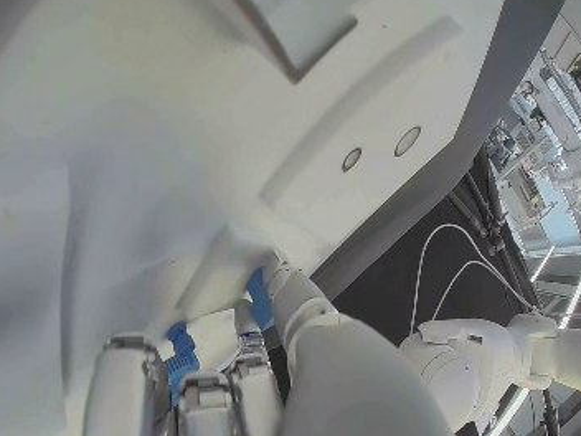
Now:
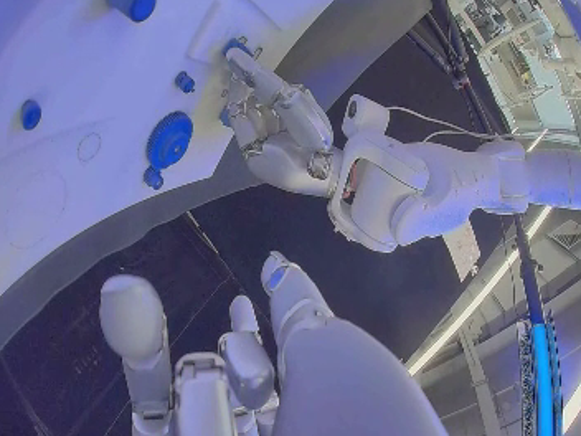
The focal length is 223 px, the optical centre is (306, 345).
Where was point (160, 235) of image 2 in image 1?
hidden
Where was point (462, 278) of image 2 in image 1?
[481, 432]
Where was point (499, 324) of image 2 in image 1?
out of view
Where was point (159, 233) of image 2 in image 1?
hidden
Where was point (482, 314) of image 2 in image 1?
out of view
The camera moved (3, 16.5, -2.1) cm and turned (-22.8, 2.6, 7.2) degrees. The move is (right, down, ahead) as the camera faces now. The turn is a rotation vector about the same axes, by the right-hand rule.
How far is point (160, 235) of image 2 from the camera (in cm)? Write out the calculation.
Same point in image 1: hidden, so can't triangulate
Depth ≈ 73.4 cm
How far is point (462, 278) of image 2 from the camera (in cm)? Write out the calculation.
Same point in image 1: (481, 432)
Lens distortion: too large to triangulate
Depth ≈ 109.2 cm
